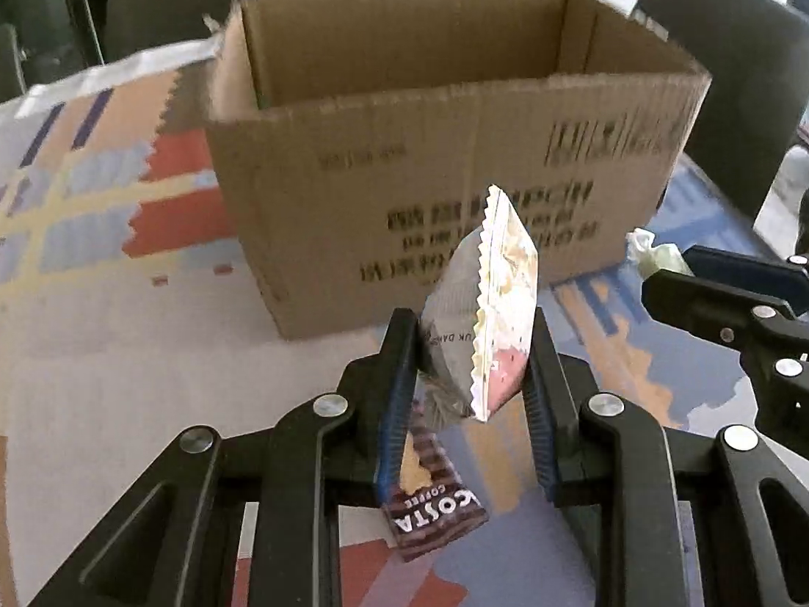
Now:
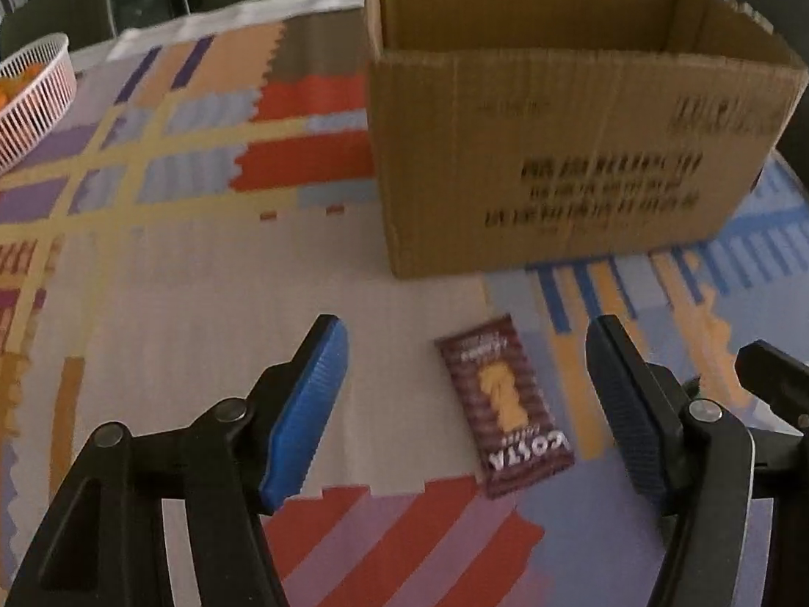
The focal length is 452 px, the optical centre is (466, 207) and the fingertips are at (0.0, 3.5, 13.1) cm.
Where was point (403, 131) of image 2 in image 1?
[252, 191]
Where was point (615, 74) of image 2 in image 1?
[474, 108]
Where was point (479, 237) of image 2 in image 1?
[358, 293]
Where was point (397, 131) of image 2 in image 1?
[247, 192]
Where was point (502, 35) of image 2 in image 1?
[379, 73]
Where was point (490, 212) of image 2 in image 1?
[364, 266]
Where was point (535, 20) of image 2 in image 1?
[412, 52]
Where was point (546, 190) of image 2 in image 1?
[420, 238]
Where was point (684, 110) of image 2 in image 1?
[563, 136]
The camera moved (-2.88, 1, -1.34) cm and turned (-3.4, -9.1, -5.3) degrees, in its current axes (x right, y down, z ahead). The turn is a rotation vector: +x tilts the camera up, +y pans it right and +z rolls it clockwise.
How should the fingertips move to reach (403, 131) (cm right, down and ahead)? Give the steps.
In image 1: (252, 191)
Lens distortion: too large to triangulate
Estimated depth ≈ 18.3 cm
Right of the camera = (x - centre x) * depth / focal length = (403 - 466) * 18.3 / 452 = -2.6 cm
Down from the camera = (y - centre y) * depth / focal length = (131 - 207) * 18.3 / 452 = -3.1 cm
From the fingertips = (right, down, depth) - fingertips = (-2.6, -3.1, 18.3) - (0.0, 3.5, 13.1) = (-2.6, -6.6, 5.2) cm
Between the fingers? no
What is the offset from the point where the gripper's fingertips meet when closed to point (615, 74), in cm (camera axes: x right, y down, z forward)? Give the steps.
In image 1: (474, 108)
Lens distortion: too large to triangulate
Estimated depth ≈ 17.3 cm
Right of the camera ≈ 6.1 cm
Down from the camera ≈ -5.5 cm
From the fingertips = (right, down, depth) - fingertips = (6.1, -5.5, 17.3) - (0.0, 3.5, 13.1) = (6.1, -9.0, 4.2) cm
Between the fingers? no
